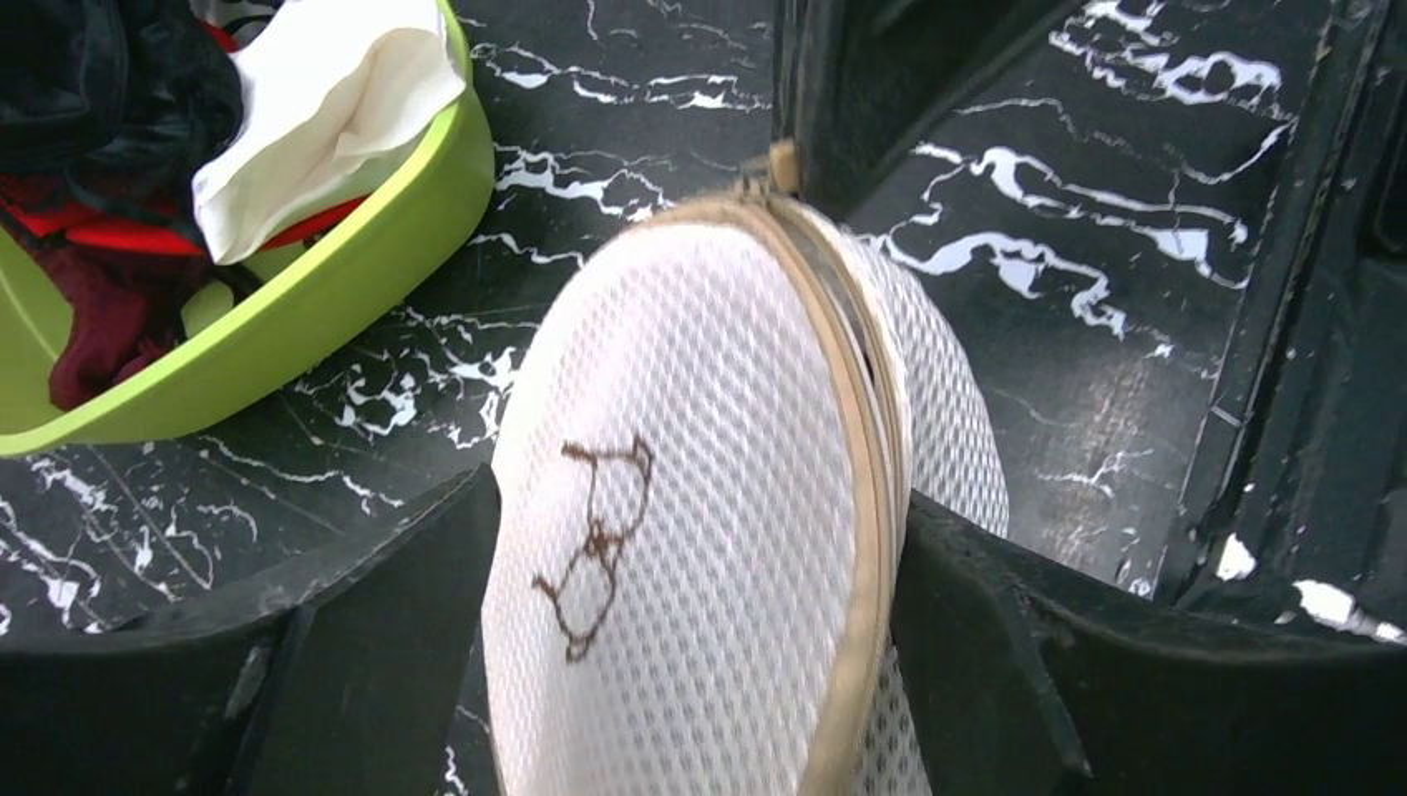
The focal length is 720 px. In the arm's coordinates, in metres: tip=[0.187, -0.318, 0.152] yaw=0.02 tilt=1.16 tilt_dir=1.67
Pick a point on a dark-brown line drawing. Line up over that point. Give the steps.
Dark-brown line drawing: at (603, 543)
Where the gripper would land: (681, 495)
Offset right in the picture ~ -0.017 m
Offset up in the picture ~ -0.009 m
Picture right, in the arm's axes = (cos(yaw), sin(yaw)) = (cos(0.02), sin(0.02)) = (1.000, 0.020)
Picture up, in the arm's axes = (-sin(yaw), cos(yaw)) = (-0.020, 1.000)
Move = offset right * picture right + offset up * picture up = -0.017 * (1.000, 0.020) + (-0.009) * (-0.020, 1.000) = (-0.017, -0.009) m
Target = tip + move = (0.187, -0.318) + (-0.017, -0.009) = (0.170, -0.327) m
Length of the move = sqrt((-0.017)**2 + (-0.009)**2) = 0.019 m
Already lined up (within 0.02 m)? 0.019 < 0.02, so yes
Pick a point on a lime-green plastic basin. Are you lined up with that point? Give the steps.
Lime-green plastic basin: at (344, 281)
Where the gripper would land: (681, 495)
Offset right in the picture ~ -0.159 m
Offset up in the picture ~ 0.104 m
Picture right, in the arm's axes = (cos(yaw), sin(yaw)) = (cos(0.02), sin(0.02)) = (1.000, 0.020)
Picture up, in the arm's axes = (-sin(yaw), cos(yaw)) = (-0.020, 1.000)
Move = offset right * picture right + offset up * picture up = -0.159 * (1.000, 0.020) + 0.104 * (-0.020, 1.000) = (-0.161, 0.101) m
Target = tip + move = (0.187, -0.318) + (-0.161, 0.101) = (0.026, -0.217) m
Length of the move = sqrt((-0.161)**2 + 0.101**2) = 0.190 m
Lined up (within 0.02 m)? 0.190 >= 0.02, so no
